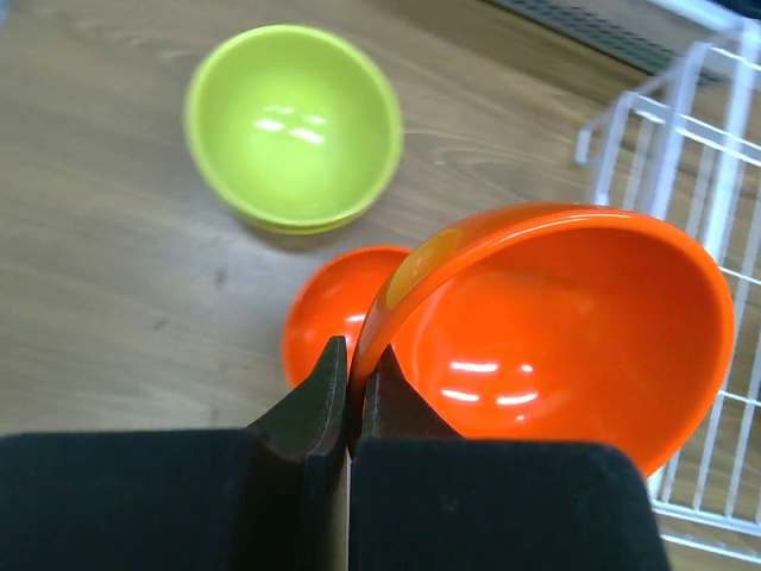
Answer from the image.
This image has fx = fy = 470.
distance from camera to the lime bowl seen at (294, 118)	27.7 centimetres
distance from camera to the glossy red-orange round bowl seen at (331, 303)	27.7 centimetres
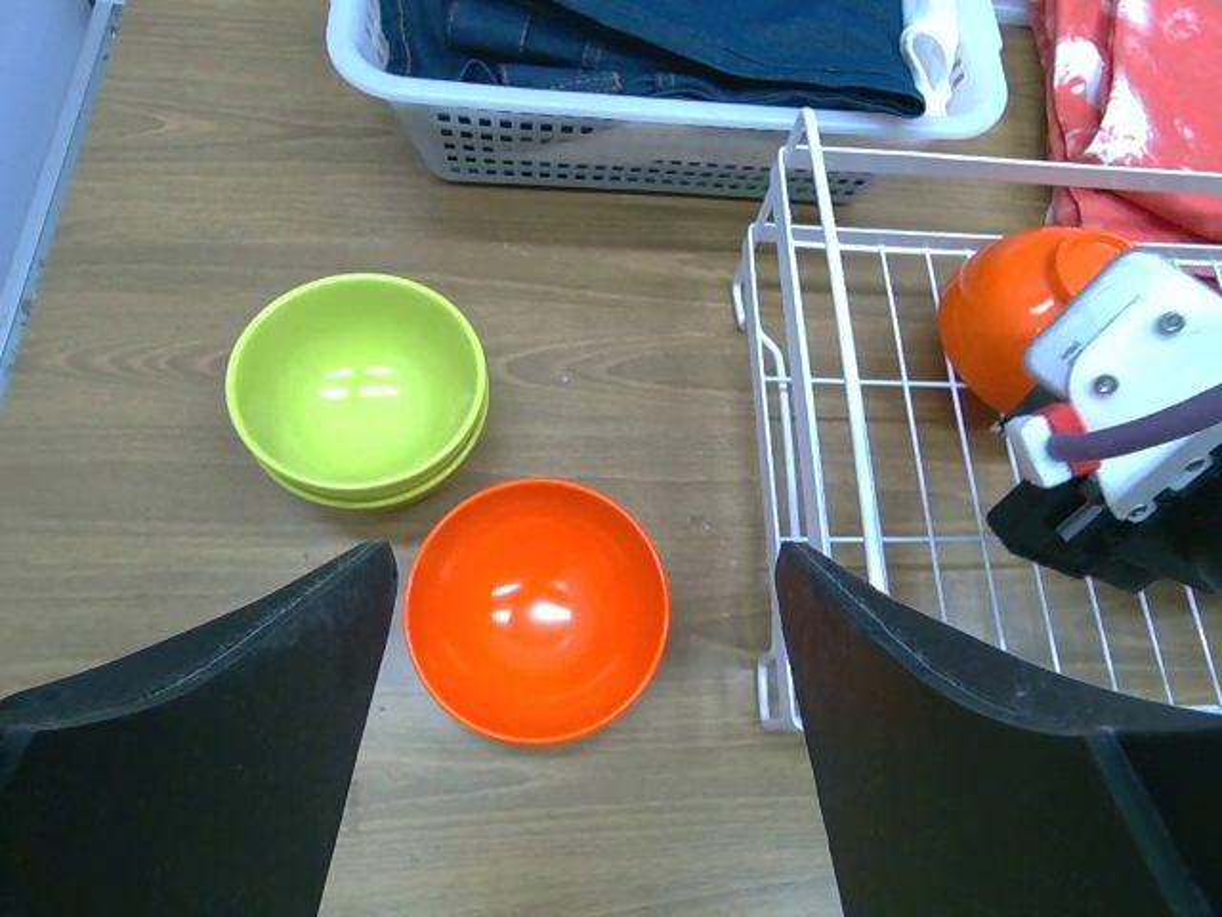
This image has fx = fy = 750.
distance from camera to the glossy red-orange round bowl seen at (537, 606)	34.7 centimetres
distance from camera to the lime bowl seen at (358, 373)	36.5 centimetres
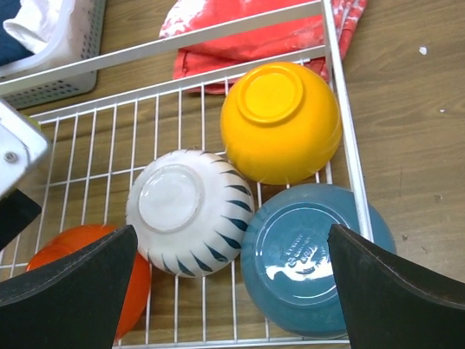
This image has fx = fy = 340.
distance from camera to the yellow-orange bowl seen at (281, 126)	25.9 centimetres
distance from camera to the striped bowl seen at (191, 202)	25.9 centimetres
